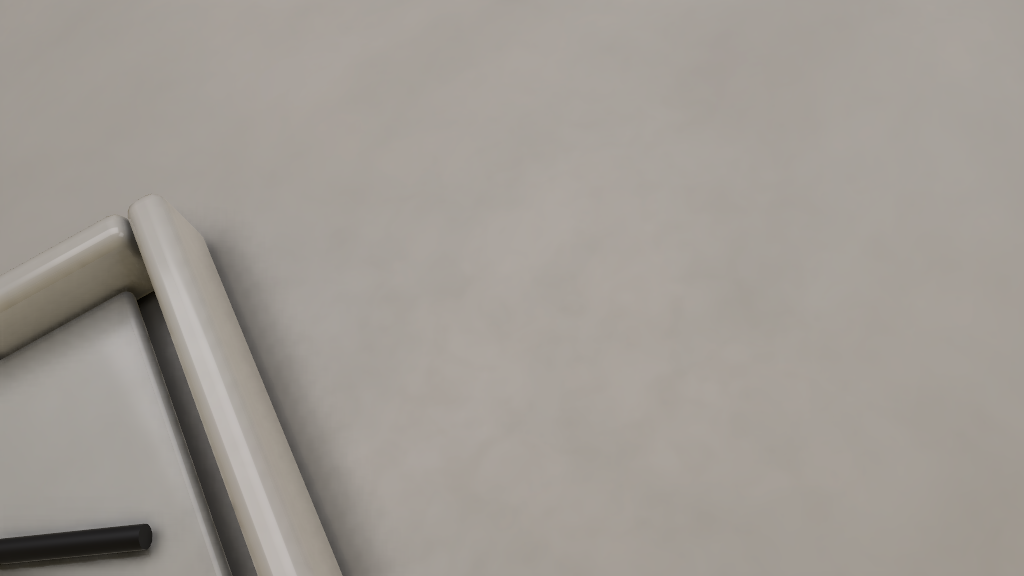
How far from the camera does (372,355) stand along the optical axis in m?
0.648

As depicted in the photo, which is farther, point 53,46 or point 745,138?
point 53,46

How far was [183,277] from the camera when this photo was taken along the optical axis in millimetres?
619

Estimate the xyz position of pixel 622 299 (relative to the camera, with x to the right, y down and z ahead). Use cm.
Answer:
(7.4, 0.8, 62.9)

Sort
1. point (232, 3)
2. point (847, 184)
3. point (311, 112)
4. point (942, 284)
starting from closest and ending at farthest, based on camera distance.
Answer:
point (942, 284) → point (847, 184) → point (311, 112) → point (232, 3)

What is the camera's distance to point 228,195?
0.738 meters

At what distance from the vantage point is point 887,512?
0.536m

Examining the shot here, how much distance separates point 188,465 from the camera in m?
0.610

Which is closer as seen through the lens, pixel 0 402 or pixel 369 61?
pixel 0 402

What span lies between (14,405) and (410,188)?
31.7 centimetres

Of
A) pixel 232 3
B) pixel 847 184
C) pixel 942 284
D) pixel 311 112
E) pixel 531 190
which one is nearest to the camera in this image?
pixel 942 284

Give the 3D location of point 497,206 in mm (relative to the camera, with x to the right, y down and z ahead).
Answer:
(-11, -59, 683)

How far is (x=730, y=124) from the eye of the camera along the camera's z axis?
2.210ft

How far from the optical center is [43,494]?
24.39 inches

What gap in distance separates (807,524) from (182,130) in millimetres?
570

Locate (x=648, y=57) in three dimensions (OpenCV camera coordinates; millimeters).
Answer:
(104, -176, 715)

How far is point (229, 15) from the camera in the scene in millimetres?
830

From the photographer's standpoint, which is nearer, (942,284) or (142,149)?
(942,284)

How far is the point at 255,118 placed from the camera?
0.769 metres

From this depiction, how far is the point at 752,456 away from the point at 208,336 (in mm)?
346

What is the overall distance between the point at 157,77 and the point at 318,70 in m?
0.151

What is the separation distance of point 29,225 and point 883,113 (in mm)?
665

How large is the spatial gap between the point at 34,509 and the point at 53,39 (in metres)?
0.461
